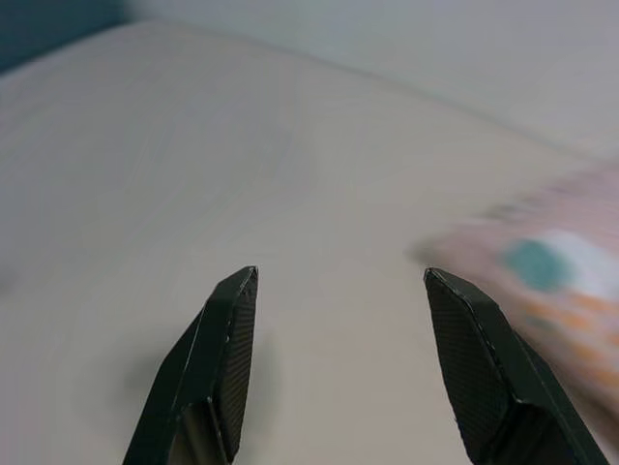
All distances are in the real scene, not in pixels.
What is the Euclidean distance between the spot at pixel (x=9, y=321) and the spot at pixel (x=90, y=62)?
distance from the spot at pixel (x=9, y=321) to the spot at pixel (x=90, y=62) is roughly 64.3 cm
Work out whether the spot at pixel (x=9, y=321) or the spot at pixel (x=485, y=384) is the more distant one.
In terms of distance to the camera, between the spot at pixel (x=9, y=321) and the spot at pixel (x=485, y=384) the larger belongs to the spot at pixel (x=9, y=321).
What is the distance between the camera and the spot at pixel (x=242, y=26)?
The distance between the lens and the spot at pixel (x=242, y=26) is 84.2 cm.
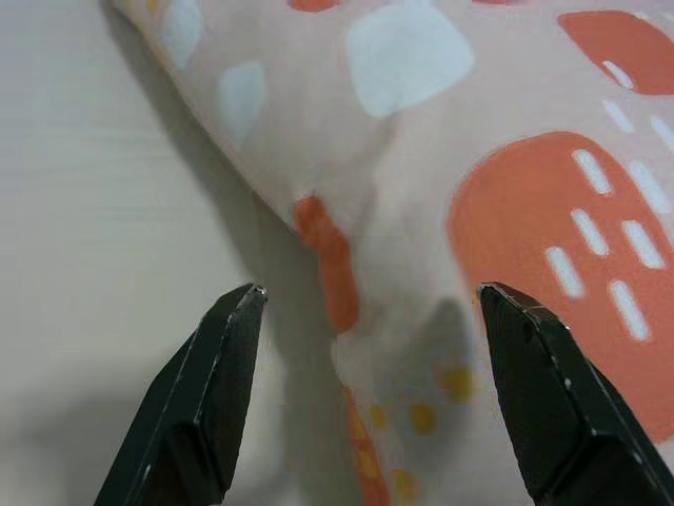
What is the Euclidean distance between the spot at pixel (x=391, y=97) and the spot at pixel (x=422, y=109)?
distance from the spot at pixel (x=391, y=97) to the spot at pixel (x=422, y=109) is roughly 1.2 cm
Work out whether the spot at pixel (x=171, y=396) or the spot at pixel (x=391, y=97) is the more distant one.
In terms of distance to the camera, between the spot at pixel (x=171, y=396) and the spot at pixel (x=391, y=97) the larger belongs to the spot at pixel (x=391, y=97).
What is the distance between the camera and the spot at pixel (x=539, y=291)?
The distance between the lens and the spot at pixel (x=539, y=291) is 12.3 cm.
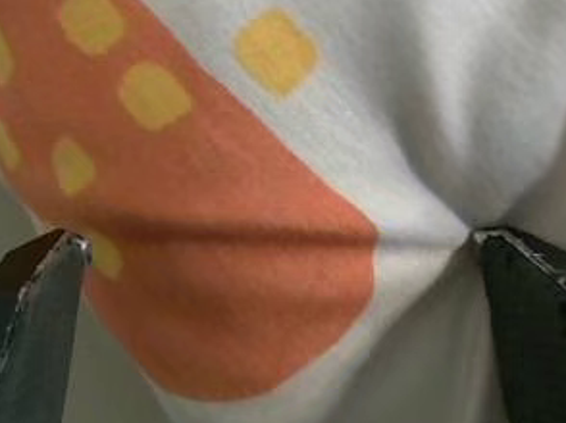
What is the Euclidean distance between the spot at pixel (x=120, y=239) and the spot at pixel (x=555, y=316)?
distance from the spot at pixel (x=120, y=239) to the spot at pixel (x=555, y=316) is roughly 5.6 cm
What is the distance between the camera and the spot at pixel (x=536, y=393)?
The distance between the lens and the spot at pixel (x=536, y=393) is 9.5 cm.
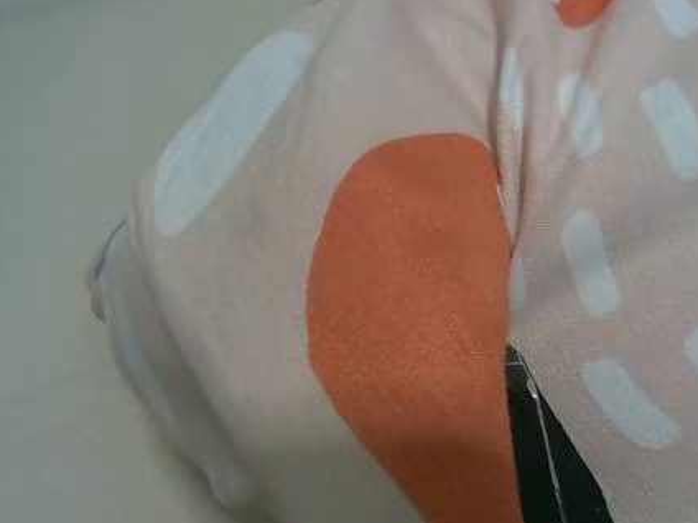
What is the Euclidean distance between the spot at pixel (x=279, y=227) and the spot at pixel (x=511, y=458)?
distance from the spot at pixel (x=279, y=227) to the spot at pixel (x=511, y=458) is roughly 4.0 cm
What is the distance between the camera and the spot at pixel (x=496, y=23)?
The distance between the lens and the spot at pixel (x=496, y=23) is 11.8 cm.
